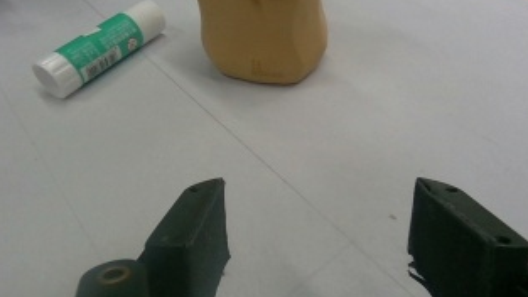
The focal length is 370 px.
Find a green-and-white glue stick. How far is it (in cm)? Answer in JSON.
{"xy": [81, 59], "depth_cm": 22.8}
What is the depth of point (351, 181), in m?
0.191
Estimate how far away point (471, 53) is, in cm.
26.6
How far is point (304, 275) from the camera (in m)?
0.159
